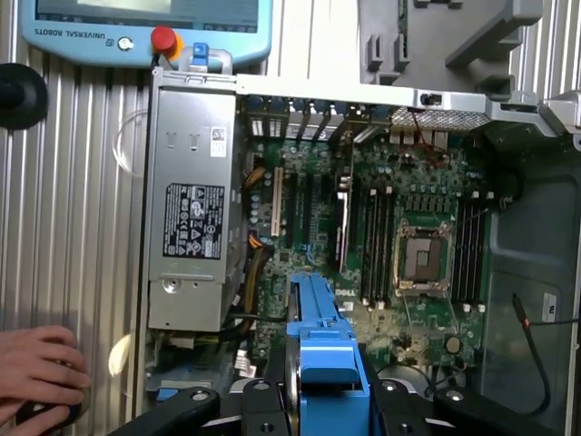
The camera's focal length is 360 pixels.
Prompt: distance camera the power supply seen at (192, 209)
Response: 12.3 inches

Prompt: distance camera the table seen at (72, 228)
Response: 18.7 inches

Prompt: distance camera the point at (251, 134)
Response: 17.4 inches

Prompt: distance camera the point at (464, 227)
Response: 18.7 inches

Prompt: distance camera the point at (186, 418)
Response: 3.7 inches

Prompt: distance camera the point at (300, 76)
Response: 18.8 inches

